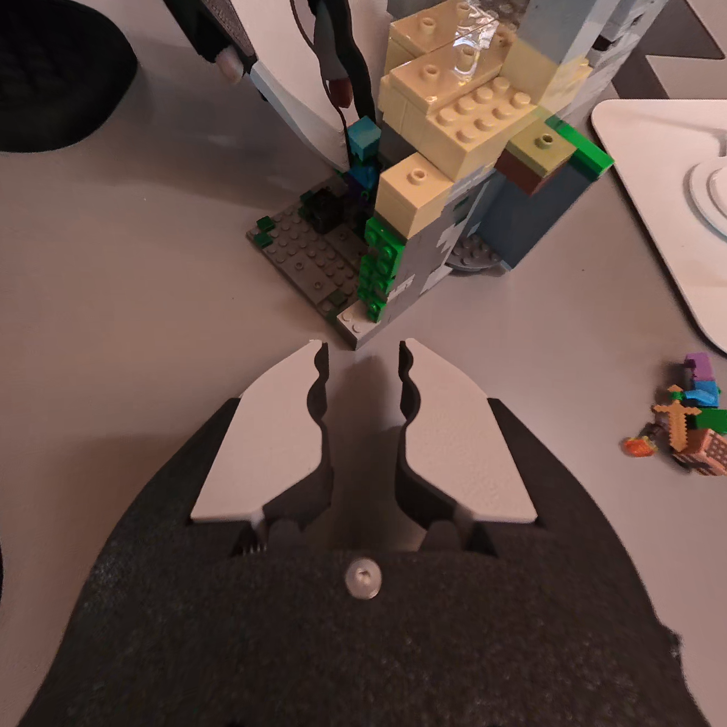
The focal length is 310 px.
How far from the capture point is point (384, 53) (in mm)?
138

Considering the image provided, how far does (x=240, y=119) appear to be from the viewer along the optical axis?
21.2 centimetres

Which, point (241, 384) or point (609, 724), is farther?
point (241, 384)

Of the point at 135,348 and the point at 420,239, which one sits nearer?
the point at 420,239

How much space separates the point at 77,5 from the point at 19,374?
255 millimetres

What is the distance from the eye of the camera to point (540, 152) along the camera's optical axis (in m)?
0.098

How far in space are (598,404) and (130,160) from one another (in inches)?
12.39

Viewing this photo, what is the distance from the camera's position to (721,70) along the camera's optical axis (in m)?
0.283

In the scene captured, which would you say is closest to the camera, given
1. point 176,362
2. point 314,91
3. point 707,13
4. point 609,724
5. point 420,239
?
point 609,724

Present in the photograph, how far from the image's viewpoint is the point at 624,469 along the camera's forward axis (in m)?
0.156

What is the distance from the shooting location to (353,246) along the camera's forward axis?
179mm

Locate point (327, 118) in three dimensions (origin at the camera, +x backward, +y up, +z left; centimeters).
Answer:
(-14.0, 11.2, 1.6)

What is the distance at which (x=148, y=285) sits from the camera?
167 mm

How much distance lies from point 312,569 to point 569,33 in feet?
0.445

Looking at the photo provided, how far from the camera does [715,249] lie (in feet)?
0.674

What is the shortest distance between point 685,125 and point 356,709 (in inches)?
16.05

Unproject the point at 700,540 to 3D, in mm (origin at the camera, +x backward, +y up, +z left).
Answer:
(-148, -86, -164)

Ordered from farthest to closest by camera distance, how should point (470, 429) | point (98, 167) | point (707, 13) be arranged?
point (707, 13) → point (98, 167) → point (470, 429)

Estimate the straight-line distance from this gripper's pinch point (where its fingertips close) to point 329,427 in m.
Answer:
0.044

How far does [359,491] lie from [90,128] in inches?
10.89

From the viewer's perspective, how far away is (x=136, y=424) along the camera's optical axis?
0.144m

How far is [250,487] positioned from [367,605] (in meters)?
0.035

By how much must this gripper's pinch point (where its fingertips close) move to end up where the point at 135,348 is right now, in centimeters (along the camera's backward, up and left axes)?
(-1.1, -0.1, 11.6)

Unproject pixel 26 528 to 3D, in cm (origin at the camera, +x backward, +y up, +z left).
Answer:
(-12.7, -6.9, 14.0)

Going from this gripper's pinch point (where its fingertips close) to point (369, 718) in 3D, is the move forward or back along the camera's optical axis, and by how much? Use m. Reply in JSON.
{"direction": "back", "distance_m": 0.107}

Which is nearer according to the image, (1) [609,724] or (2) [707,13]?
(1) [609,724]

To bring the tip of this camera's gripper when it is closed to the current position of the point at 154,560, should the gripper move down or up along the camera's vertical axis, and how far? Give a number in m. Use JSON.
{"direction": "down", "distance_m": 0.044}
